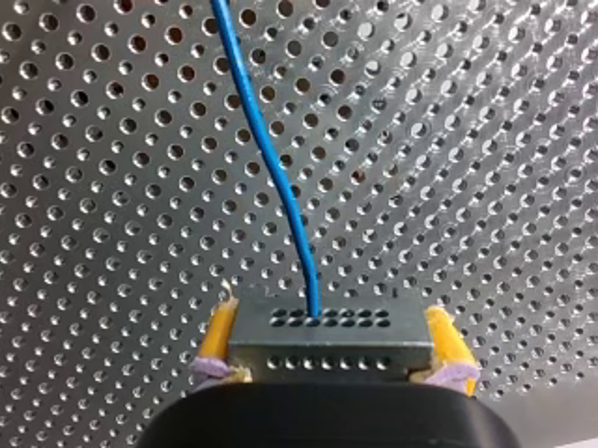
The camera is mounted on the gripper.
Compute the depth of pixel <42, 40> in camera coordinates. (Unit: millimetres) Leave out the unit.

298

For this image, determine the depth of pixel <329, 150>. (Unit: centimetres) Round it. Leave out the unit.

32

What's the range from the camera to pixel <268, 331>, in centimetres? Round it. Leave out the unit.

11

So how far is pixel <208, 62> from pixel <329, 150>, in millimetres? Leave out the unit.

81

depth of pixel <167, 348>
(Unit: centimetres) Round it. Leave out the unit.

38

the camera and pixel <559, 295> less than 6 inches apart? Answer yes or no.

no

